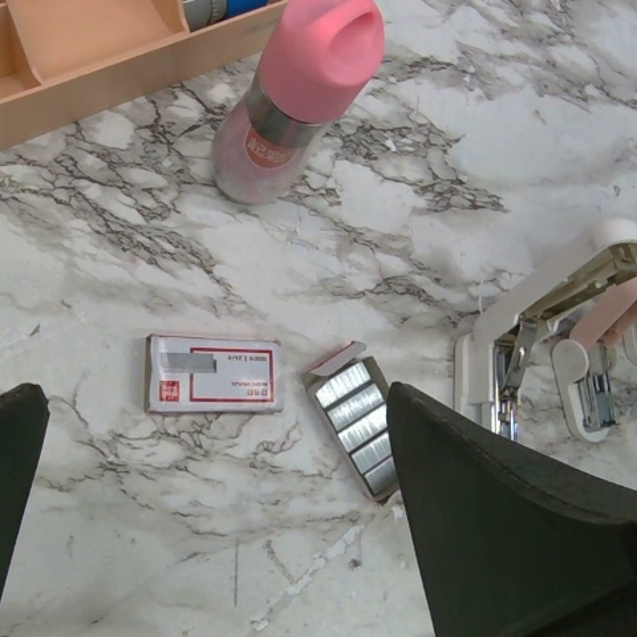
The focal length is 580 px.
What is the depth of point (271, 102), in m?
0.24
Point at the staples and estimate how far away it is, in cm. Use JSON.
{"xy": [354, 422], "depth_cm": 31.4}
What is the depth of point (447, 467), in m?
0.11
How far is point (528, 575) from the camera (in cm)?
7.8
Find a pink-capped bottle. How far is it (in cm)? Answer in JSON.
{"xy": [299, 93], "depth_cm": 22.2}
